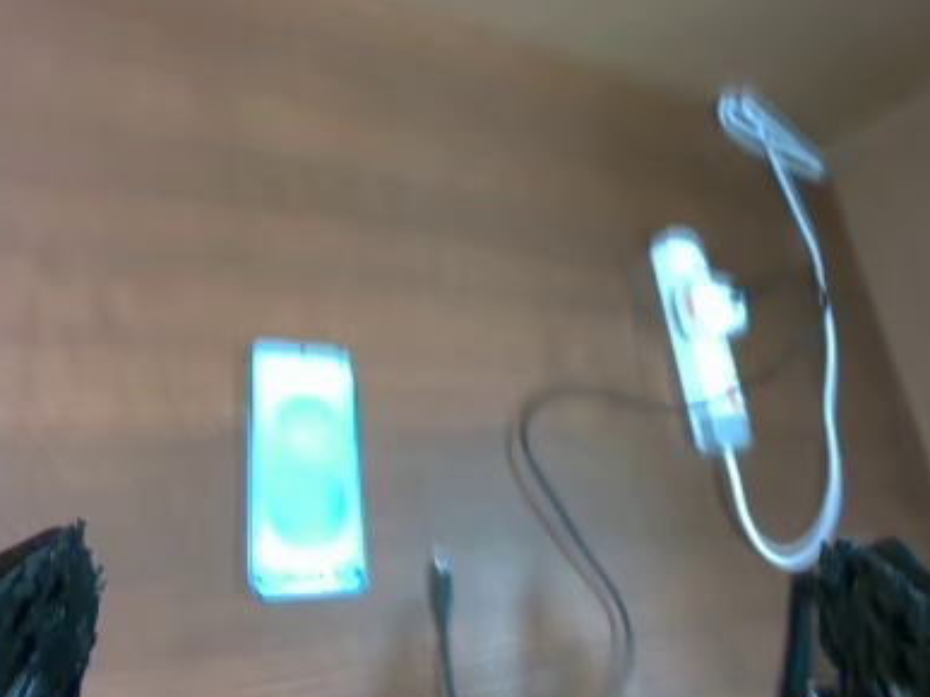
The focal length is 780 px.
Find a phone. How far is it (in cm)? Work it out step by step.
Pixel: (306, 424)
Endpoints: (307, 342), (307, 597)
Span in pixels = 597 - 342 = 255 px
Real span ≈ 15.6 cm
Distance from the camera = focal length * real span / span in pixels = 780 * 15.6 / 255 = 47.7 cm
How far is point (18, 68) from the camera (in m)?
0.468
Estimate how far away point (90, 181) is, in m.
0.468
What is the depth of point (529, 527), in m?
0.559
